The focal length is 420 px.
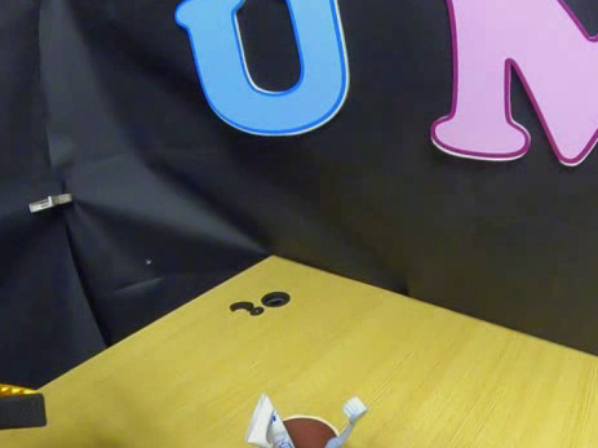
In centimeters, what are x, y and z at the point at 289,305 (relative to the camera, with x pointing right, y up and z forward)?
(-1.7, -16.6, 74.3)

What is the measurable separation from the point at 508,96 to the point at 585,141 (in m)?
0.103

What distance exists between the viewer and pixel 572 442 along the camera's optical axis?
1.129ft

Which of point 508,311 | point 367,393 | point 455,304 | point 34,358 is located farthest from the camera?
point 34,358

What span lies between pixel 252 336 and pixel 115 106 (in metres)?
0.637

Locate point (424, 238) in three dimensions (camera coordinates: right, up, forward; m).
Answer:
(0.186, -0.020, 0.603)

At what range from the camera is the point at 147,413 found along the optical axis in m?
0.508

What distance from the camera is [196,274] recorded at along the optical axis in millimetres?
1011

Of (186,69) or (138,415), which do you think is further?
(186,69)

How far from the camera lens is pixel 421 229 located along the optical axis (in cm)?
59.6

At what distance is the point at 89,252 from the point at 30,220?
0.198 meters

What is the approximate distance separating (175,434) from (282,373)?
18.4 cm

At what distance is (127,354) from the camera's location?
2.135ft

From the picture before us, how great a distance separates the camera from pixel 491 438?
382mm

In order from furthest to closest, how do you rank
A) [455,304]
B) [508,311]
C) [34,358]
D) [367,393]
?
[34,358]
[455,304]
[508,311]
[367,393]

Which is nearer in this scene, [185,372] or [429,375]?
[429,375]

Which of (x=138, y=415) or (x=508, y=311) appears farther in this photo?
(x=508, y=311)

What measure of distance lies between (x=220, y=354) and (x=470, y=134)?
20.23 inches

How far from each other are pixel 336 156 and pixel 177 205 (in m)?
0.443

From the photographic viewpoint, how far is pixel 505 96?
0.412 m

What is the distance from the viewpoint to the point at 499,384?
0.469 m

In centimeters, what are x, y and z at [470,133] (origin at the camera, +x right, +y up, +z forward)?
(20.1, 13.1, 46.2)

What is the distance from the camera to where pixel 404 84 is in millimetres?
481
